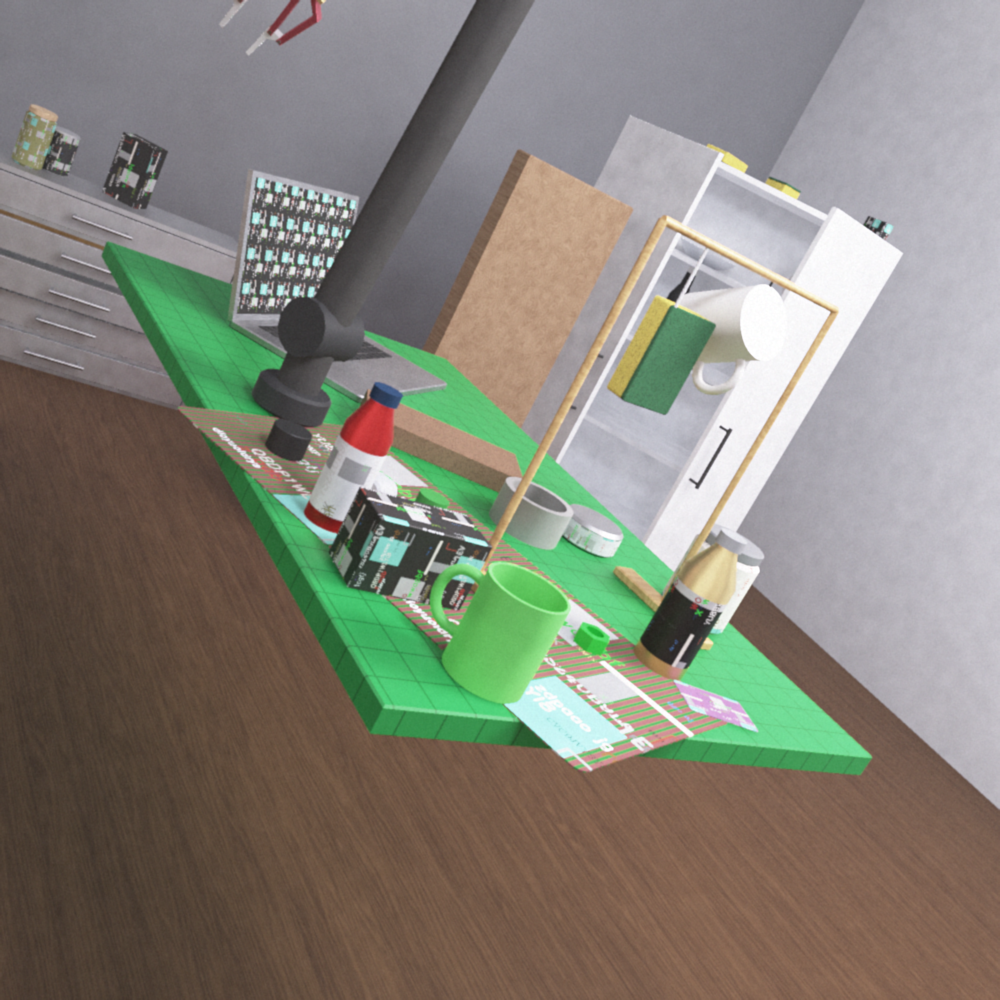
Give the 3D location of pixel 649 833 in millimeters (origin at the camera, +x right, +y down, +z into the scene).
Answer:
(305, 680, 2205)

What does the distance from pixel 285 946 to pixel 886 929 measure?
4.672ft

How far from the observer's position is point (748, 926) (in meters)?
2.067

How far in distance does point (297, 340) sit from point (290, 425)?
13.2cm

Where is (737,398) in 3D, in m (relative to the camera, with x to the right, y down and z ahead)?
(0.573, -0.245, 2.611)

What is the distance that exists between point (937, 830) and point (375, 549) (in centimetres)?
250.9

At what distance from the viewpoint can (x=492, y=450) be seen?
4.930ft

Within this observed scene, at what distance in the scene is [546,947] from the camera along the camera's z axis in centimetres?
173.4

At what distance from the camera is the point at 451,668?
0.909 m

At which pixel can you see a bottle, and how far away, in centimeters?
(691, 608), 110.5 centimeters

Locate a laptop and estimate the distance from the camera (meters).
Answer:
[294, 266], 1.679 meters

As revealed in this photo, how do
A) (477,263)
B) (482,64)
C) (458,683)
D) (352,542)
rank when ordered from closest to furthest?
(458,683) < (352,542) < (482,64) < (477,263)

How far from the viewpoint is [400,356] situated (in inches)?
72.61

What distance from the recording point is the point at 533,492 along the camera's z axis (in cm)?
137.9

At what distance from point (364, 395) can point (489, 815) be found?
0.899 m

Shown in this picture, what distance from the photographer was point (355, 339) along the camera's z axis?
4.290 feet

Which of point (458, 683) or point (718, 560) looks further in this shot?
point (718, 560)

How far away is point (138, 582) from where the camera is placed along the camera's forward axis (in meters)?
2.151

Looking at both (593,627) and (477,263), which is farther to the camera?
(477,263)
